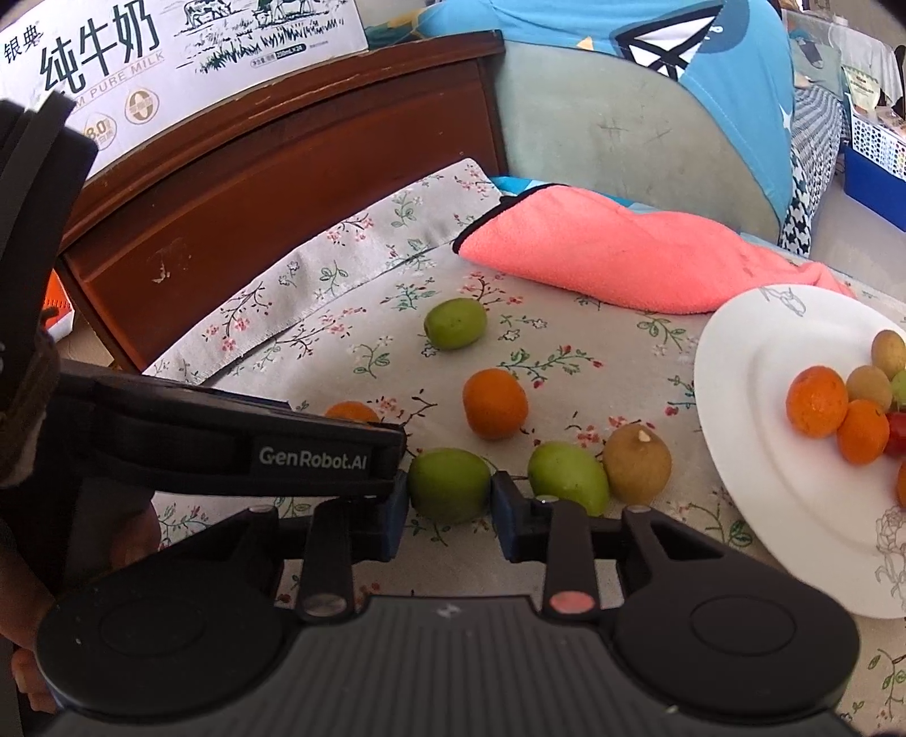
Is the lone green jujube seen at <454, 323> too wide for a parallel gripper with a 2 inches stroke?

Nope.

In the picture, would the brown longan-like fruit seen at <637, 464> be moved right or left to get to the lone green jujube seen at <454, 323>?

left

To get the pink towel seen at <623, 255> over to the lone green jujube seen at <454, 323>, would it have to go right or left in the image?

left

